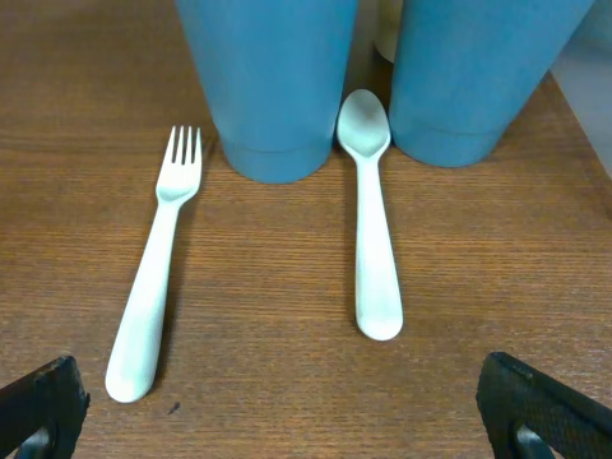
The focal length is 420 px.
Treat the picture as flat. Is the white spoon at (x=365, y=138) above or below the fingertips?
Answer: In the picture, the white spoon at (x=365, y=138) is above the fingertips.
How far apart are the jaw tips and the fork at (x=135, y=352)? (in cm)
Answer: Around 11.8 centimeters to the fork.
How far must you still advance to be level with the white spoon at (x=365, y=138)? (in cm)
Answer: It's 18.3 centimeters.
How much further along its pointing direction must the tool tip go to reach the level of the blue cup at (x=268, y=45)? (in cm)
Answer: Estimated 11.4 centimeters.
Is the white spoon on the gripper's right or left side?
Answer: The white spoon? right.
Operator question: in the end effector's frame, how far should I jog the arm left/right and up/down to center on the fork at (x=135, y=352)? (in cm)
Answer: You'd move 6.8 centimeters left and 6.2 centimeters down.
